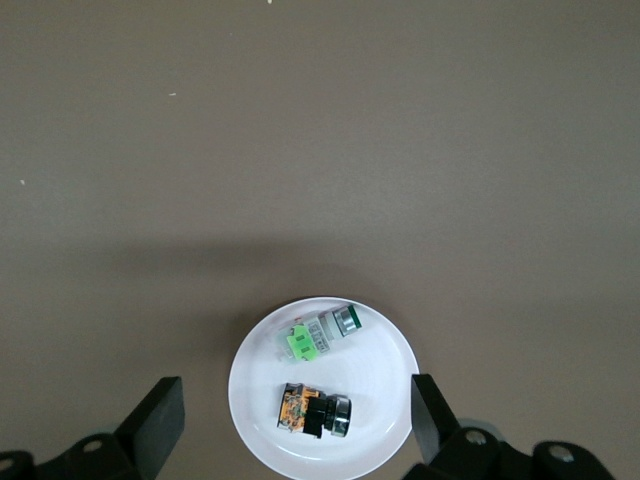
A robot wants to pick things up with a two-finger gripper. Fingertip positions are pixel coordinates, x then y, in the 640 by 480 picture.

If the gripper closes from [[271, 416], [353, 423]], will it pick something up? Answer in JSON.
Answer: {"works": true}

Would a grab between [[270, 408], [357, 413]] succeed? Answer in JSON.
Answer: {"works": true}

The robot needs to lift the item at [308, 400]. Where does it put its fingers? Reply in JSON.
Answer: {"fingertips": [[309, 436], [319, 378]]}

